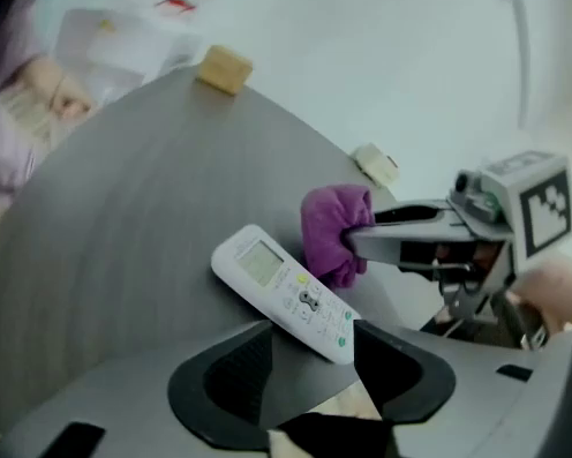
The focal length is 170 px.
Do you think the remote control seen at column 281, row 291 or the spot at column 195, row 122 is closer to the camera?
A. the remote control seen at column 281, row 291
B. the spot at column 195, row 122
A
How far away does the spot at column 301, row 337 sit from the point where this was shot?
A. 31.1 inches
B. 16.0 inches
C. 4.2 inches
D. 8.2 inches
C
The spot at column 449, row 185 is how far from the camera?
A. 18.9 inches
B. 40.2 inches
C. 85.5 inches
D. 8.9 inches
B
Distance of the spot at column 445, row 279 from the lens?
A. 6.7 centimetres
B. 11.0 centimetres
B
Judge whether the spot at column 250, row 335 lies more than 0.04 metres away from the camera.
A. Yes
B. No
A
